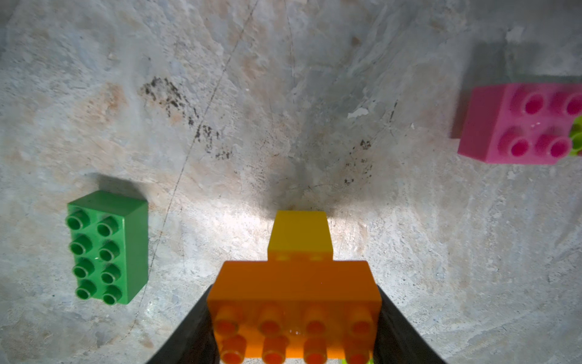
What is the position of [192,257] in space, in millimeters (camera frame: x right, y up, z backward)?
(-73, -51, -144)

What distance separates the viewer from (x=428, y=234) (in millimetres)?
138

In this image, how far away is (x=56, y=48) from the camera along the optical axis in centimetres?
10.5

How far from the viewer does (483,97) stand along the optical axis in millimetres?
96

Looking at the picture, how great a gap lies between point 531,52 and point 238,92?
0.15 m

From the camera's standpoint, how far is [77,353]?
17.5cm

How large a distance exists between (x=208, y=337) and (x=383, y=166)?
116 mm

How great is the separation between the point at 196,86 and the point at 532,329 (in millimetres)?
297

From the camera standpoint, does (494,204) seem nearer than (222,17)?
No

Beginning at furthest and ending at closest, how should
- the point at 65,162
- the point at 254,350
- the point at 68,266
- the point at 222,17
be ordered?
the point at 68,266
the point at 65,162
the point at 222,17
the point at 254,350

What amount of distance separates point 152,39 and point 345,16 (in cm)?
9.7

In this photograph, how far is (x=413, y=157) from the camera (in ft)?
0.40

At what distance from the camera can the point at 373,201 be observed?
0.13 m

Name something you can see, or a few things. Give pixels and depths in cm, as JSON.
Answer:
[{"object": "orange brick", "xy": [296, 284], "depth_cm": 7.7}, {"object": "yellow brick", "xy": [300, 232], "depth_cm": 10.9}]

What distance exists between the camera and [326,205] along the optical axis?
132 millimetres

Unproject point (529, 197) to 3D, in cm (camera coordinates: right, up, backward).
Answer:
(14.9, -1.1, -13.1)

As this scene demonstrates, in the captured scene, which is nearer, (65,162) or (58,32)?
(58,32)

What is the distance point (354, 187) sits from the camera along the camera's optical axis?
0.13m
